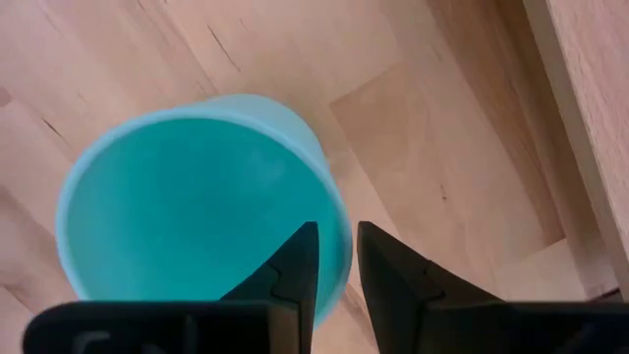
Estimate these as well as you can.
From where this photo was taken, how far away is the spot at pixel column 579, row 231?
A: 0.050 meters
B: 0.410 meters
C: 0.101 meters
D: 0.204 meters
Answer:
D
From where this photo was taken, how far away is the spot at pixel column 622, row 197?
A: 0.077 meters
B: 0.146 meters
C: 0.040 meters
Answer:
B
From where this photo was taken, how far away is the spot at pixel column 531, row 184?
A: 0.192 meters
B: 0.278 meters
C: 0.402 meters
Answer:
A
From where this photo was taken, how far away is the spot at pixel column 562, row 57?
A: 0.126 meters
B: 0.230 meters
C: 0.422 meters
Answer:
A
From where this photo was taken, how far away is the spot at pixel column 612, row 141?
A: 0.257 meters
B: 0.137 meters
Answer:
B
